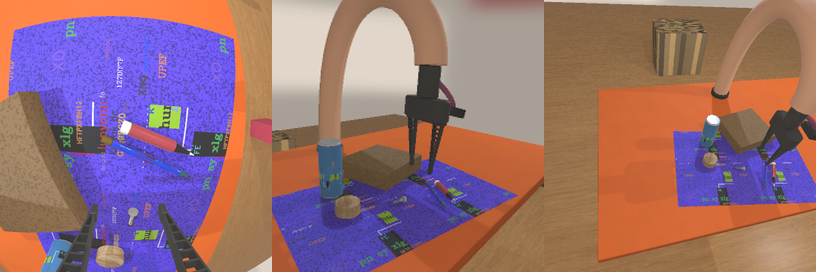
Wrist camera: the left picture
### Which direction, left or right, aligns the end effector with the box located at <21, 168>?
left

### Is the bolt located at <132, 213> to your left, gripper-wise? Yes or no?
no

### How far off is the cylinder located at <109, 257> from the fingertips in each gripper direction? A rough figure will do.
left 1 in; down 6 in; forward 2 in

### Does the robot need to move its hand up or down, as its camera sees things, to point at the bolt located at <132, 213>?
down

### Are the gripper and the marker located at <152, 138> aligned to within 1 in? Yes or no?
no

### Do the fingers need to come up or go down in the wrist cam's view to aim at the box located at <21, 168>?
up

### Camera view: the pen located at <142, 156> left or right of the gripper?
right

